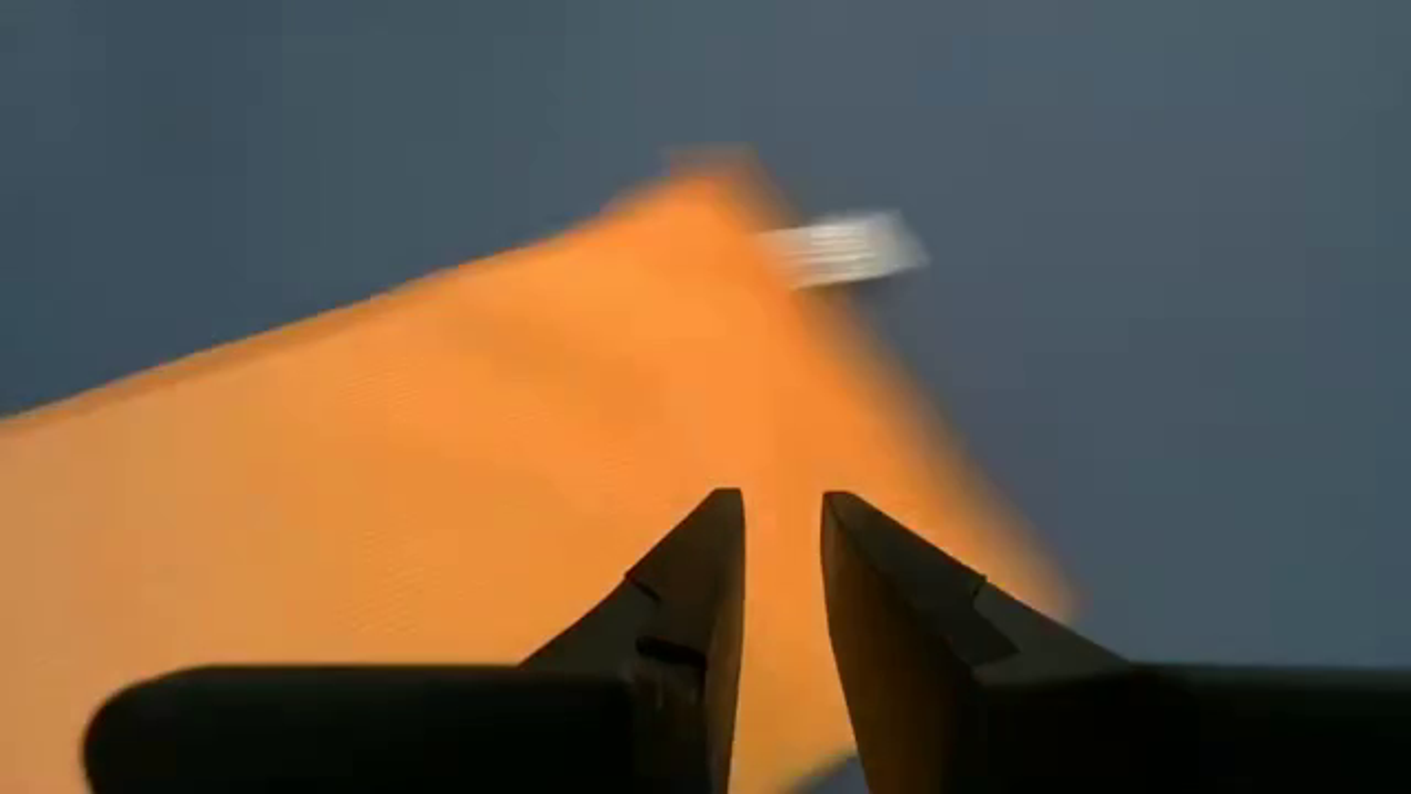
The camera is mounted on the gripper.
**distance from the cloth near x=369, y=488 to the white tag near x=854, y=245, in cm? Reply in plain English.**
Straight-line distance, the cloth near x=369, y=488 to the white tag near x=854, y=245: 15.7 cm.

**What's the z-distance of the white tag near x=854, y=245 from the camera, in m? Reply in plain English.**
The camera is separated from the white tag near x=854, y=245 by 0.225 m.

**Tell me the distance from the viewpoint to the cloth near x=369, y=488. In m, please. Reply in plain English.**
The cloth near x=369, y=488 is at a depth of 0.182 m.

